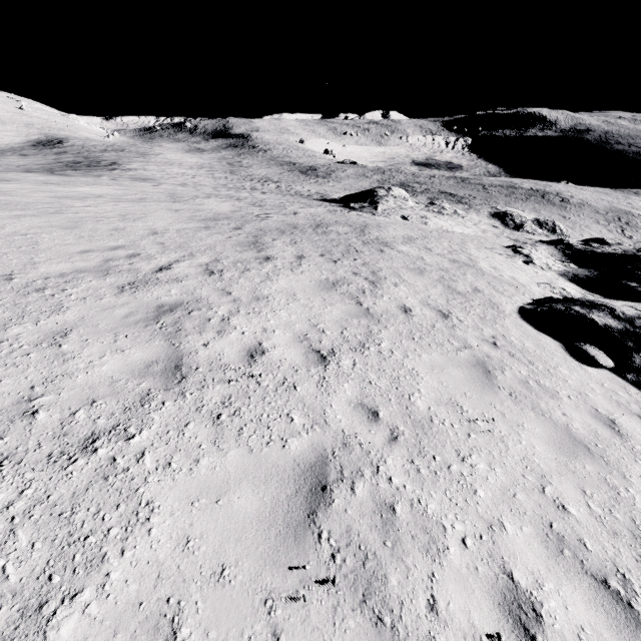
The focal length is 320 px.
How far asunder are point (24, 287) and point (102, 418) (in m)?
4.04

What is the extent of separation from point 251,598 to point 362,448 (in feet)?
6.03

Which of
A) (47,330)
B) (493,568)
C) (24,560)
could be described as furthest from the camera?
(47,330)

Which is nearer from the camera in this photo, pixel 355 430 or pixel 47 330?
pixel 355 430

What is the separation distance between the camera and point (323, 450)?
3695 mm

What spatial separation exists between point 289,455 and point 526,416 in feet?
12.6

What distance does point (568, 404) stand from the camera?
557 cm

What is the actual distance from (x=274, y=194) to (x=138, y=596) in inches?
1429

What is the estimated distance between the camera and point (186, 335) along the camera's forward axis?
518cm

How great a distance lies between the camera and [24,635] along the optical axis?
2021 millimetres

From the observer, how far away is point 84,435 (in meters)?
3.30

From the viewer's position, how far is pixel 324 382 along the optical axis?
478 cm

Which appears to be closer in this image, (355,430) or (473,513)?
(473,513)

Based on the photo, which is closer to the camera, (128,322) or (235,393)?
(235,393)

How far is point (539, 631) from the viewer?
8.36 ft

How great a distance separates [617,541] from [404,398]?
264cm

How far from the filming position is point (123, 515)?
272cm

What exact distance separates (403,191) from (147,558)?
115ft

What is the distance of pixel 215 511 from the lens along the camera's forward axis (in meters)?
2.89

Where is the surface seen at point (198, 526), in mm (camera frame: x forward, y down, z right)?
(2754, 1769, -1046)

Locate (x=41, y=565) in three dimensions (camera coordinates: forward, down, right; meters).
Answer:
(2.33, 1.78, -2.03)

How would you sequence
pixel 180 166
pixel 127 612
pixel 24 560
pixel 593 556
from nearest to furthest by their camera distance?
pixel 127 612, pixel 24 560, pixel 593 556, pixel 180 166

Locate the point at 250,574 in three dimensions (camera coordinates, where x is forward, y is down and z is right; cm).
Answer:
(252, 200, -55)
